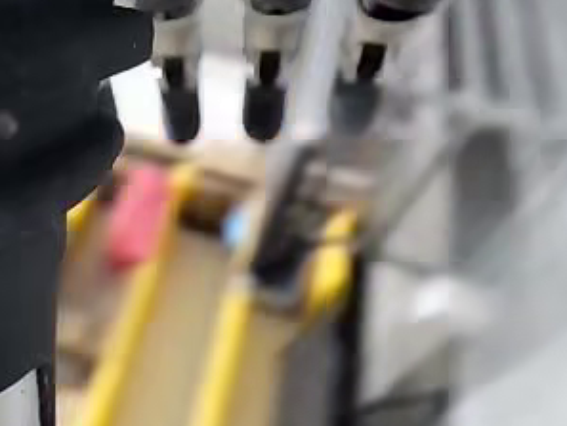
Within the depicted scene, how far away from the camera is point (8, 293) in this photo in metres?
0.07

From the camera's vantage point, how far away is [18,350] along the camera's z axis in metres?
0.07

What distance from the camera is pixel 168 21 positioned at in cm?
13.2

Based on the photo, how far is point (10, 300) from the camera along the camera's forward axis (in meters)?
0.07

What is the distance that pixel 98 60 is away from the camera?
0.06 meters

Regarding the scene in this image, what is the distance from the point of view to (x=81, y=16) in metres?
0.06

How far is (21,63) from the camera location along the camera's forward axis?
5.6 centimetres
